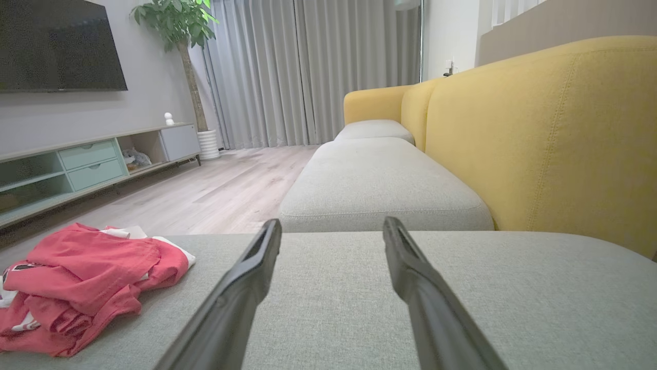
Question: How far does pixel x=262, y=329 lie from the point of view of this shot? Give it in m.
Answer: In this image, the depth of pixel x=262, y=329 is roughly 0.25 m.

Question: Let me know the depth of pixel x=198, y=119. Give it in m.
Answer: In camera coordinates, pixel x=198, y=119 has a depth of 3.18 m.

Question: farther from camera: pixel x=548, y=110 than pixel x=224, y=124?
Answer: Nope.

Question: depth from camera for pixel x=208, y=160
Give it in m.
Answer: Seen from the camera, pixel x=208, y=160 lies at a depth of 3.22 m.

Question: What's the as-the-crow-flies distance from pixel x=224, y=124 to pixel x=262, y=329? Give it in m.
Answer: From pixel x=224, y=124 to pixel x=262, y=329 it is 4.13 m.

